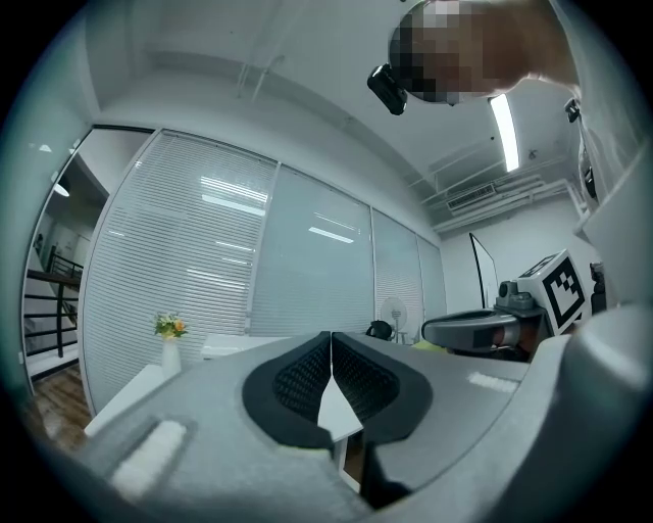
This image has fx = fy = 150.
Please tell me the depth of the spot at pixel <338, 314> as seen from the camera. Answer in meters. Just the number. -> 1.17
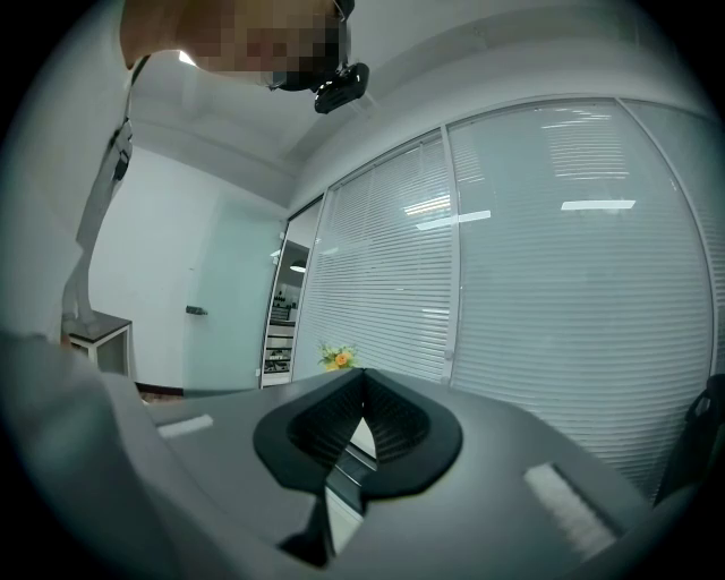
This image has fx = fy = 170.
Please tell me the depth of the spot at pixel <372, 181> as seen from the camera. Answer in meters. Just the number. -> 1.07
